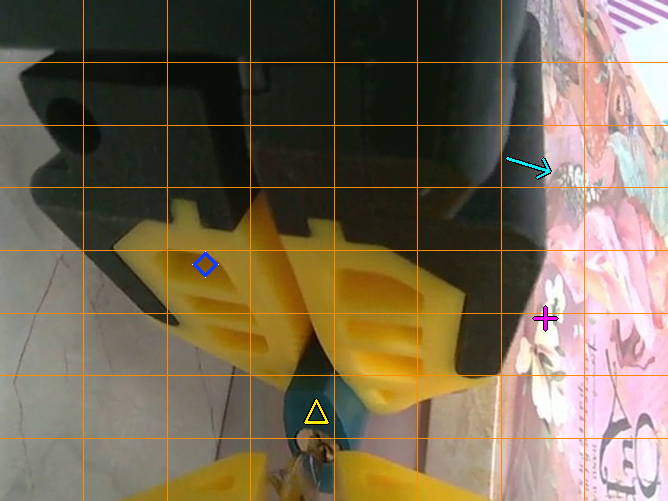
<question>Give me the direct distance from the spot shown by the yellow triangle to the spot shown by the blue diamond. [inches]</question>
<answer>Approx. 1.4 inches.</answer>
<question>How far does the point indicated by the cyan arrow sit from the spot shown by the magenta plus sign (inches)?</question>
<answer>Approx. 1.5 inches.</answer>
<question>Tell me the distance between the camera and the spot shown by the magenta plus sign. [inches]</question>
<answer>Approx. 5.6 inches.</answer>
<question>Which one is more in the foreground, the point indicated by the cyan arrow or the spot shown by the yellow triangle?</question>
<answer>The spot shown by the yellow triangle.</answer>
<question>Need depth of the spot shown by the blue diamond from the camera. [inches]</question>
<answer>Approx. 2.9 inches.</answer>
